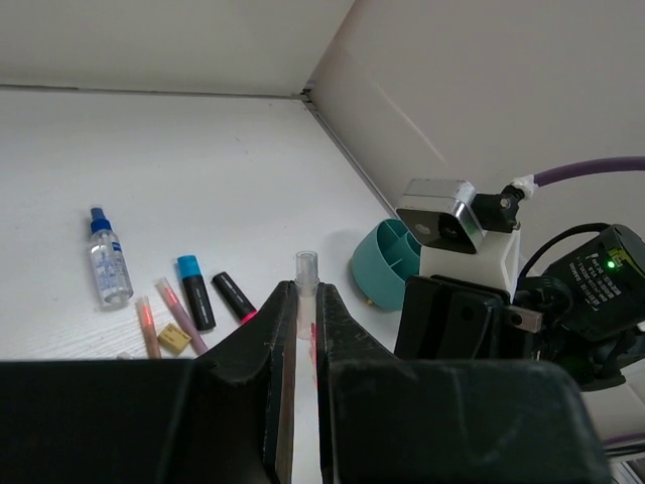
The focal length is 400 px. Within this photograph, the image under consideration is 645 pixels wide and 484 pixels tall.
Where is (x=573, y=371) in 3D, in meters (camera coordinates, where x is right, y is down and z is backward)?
(0.185, 0.092, -0.290)

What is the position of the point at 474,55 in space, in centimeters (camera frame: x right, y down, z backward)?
(27.9, -35.9, -73.2)

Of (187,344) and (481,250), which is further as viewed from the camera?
(187,344)

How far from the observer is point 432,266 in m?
0.242

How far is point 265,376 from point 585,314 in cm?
25.2

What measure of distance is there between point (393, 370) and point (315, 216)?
70.9 cm

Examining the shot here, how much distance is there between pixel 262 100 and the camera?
2.852 feet

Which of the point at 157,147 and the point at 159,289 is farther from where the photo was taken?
the point at 157,147

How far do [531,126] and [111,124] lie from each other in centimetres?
71.1

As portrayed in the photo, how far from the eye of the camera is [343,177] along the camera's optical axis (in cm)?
86.1

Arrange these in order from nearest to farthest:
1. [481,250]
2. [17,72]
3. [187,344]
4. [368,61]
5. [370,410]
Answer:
[370,410]
[481,250]
[187,344]
[17,72]
[368,61]

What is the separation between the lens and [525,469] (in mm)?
29

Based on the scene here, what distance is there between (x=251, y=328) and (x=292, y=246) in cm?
56.8

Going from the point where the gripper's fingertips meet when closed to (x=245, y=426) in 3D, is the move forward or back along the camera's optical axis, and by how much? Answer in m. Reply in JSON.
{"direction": "back", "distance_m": 0.096}

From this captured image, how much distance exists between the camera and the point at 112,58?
62.2 cm

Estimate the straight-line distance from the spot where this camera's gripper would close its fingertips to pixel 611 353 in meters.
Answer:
0.265

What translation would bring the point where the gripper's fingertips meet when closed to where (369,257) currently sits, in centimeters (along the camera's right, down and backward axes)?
(7.7, 0.0, -49.1)

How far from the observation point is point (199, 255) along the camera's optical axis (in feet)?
1.825

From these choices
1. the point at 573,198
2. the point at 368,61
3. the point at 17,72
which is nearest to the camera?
the point at 17,72

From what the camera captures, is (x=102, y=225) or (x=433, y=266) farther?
(x=102, y=225)

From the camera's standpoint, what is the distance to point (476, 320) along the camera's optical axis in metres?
0.204

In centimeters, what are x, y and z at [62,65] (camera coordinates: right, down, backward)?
(-39.4, -27.4, -58.6)

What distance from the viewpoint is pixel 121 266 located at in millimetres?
458

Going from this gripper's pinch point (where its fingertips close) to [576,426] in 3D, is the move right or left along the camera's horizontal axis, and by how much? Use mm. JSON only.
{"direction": "right", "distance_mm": 26}

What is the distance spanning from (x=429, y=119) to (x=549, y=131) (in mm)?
232

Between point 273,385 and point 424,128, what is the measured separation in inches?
33.33

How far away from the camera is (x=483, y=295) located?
0.686 ft
